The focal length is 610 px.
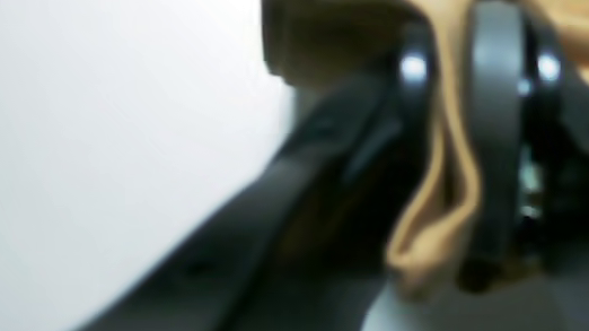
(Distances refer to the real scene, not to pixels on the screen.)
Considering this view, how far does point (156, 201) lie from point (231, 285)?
18.9cm

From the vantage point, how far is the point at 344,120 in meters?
0.093

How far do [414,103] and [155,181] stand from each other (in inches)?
6.65

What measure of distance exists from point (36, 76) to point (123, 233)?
2.88 inches

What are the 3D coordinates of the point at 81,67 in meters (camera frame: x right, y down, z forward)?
(-0.079, -0.039, 0.265)

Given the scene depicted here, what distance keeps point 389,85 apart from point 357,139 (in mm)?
16

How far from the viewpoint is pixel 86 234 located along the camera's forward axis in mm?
259

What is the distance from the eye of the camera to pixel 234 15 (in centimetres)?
24.3

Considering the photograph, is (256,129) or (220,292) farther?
(256,129)

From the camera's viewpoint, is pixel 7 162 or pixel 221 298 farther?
pixel 7 162

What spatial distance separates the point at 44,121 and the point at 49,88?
0.013 metres

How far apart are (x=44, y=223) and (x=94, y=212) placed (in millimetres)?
20

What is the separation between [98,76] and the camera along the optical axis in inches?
10.33

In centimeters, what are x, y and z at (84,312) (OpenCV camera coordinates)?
(-7.0, 5.0, 25.6)

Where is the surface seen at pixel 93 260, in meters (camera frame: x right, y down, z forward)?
(-0.069, 0.032, 0.257)

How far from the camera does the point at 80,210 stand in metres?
0.261

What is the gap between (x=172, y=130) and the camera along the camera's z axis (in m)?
0.249

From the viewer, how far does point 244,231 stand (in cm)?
7.3

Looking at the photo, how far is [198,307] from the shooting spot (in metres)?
0.064

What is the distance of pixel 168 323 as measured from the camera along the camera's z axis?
6.2 cm

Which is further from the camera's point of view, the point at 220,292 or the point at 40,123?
the point at 40,123
